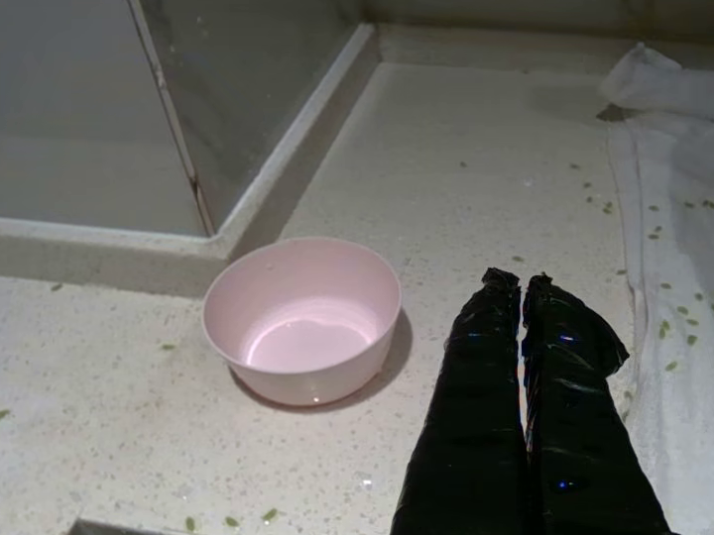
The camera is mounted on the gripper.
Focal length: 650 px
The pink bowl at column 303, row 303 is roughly 115 mm across.
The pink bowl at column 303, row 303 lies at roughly 440 mm from the camera.
